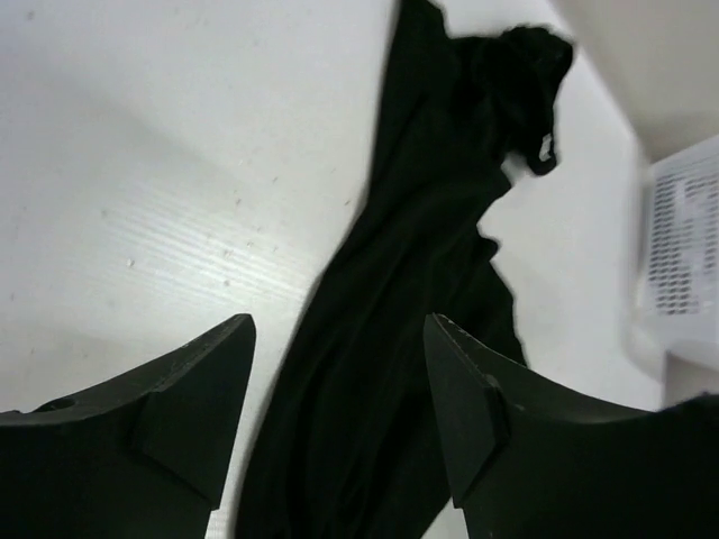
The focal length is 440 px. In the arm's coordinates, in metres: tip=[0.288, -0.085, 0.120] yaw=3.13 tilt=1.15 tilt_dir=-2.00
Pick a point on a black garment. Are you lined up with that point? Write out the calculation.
Black garment: at (345, 465)
Going straight down, the gripper lands at: (206, 323)
Error right in the picture ≈ 0.088 m
Error up in the picture ≈ -0.088 m
Picture right, in the arm's axes = (cos(yaw), sin(yaw)) = (cos(3.13), sin(3.13)) = (-1.000, 0.012)
Picture up, in the arm's axes = (-sin(yaw), cos(yaw)) = (-0.012, -1.000)
Move = error right * picture right + error up * picture up = 0.088 * (-1.000, 0.012) + (-0.088) * (-0.012, -1.000) = (-0.087, 0.089) m
Target = tip + move = (0.288, -0.085) + (-0.087, 0.089) = (0.201, 0.004) m
Length of the move = sqrt((-0.087)^2 + 0.089^2) = 0.124 m
Lined up (within 0.02 m)? 0.124 >= 0.02, so no
